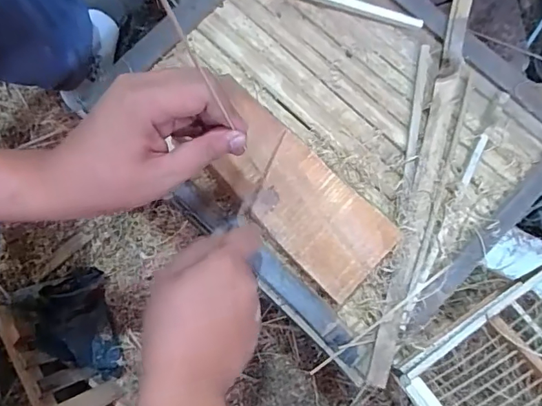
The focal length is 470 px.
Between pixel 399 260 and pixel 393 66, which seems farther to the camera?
pixel 393 66

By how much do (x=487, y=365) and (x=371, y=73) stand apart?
0.519m

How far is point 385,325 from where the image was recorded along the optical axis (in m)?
0.426

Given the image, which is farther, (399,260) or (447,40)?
(447,40)

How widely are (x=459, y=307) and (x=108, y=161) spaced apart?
65.3 cm

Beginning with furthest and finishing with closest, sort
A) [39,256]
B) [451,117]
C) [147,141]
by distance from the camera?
[39,256]
[451,117]
[147,141]

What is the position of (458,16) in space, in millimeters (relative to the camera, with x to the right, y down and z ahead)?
(195, -193, 487)

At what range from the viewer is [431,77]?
48.3 centimetres

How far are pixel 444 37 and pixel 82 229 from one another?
1.988ft

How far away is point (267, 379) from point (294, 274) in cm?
37.7

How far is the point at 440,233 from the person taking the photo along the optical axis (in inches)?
17.65

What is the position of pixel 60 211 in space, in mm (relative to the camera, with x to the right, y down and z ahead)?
(-136, 5, 302)

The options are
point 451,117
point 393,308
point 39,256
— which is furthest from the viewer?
point 39,256

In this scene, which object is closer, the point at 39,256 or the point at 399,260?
the point at 399,260

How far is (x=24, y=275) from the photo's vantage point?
0.749m

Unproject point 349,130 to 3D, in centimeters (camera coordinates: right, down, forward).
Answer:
(8.1, -7.4, 48.0)

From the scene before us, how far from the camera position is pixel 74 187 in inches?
11.62

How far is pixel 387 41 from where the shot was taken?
1.668ft

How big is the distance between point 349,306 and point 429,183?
0.464 ft

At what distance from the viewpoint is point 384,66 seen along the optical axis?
49.6cm

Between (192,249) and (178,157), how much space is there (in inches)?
3.19

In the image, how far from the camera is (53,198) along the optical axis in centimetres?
29.8

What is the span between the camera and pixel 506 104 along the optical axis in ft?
1.571
